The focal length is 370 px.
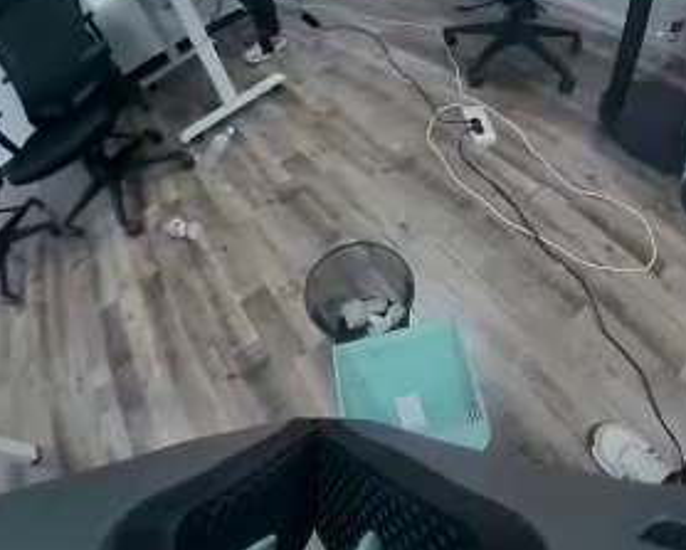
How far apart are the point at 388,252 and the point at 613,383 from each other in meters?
0.651

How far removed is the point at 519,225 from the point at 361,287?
512mm

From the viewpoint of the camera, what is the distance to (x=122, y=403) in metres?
1.017

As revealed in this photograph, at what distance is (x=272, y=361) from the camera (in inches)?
39.66

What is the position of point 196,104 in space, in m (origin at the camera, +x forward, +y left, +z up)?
(1.738, 0.767, 0.894)

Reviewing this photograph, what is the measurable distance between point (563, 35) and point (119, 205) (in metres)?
2.065

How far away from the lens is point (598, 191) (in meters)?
1.069

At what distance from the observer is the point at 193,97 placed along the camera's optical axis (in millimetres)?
1781

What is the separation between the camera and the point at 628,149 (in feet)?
3.637

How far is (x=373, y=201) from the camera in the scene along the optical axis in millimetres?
1208

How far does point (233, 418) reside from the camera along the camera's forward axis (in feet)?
3.115

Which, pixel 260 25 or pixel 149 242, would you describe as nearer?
pixel 149 242

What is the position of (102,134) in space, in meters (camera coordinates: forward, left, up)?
(1.080, 0.833, 0.481)

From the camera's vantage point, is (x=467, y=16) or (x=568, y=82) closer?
(x=568, y=82)

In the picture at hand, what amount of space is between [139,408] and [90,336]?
0.373 m

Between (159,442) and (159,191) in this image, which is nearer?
(159,442)

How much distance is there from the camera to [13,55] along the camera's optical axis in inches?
41.29

